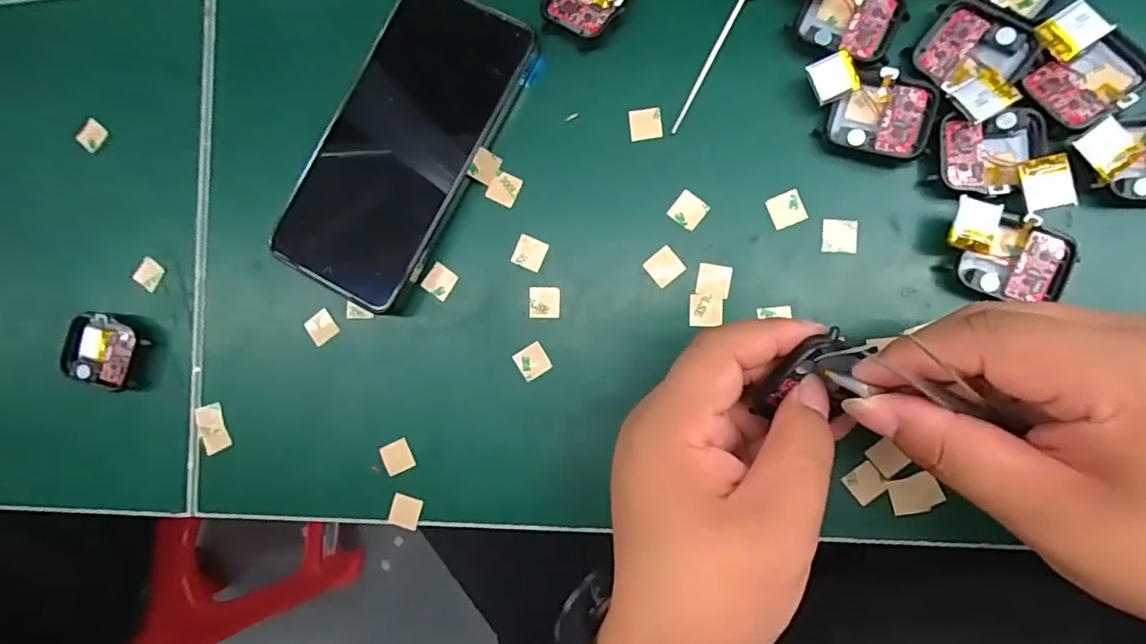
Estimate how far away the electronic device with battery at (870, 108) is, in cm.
25.1
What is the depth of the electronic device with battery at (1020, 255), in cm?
23.9
